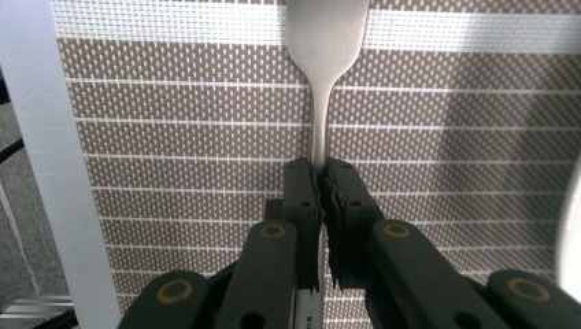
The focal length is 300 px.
fork pixel:
<322, 103>
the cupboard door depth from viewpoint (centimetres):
not in the image
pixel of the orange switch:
no orange switch in this image
the surface at <370, 124> z-depth (centimetres):
10.3
